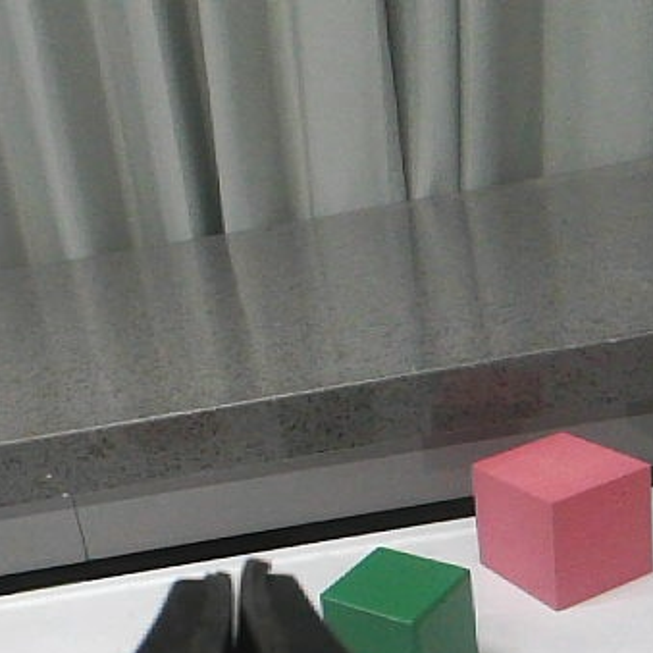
From the camera's view, is it untrue that the green cube at (399, 611) is not to the left of the pink cube at (563, 501)?
1: yes 2: no
Answer: 1
Turning the picture 90 degrees anticlockwise into portrait, which half would hold the pink cube at (563, 501), the top or bottom?
1: top 2: bottom
Answer: 1
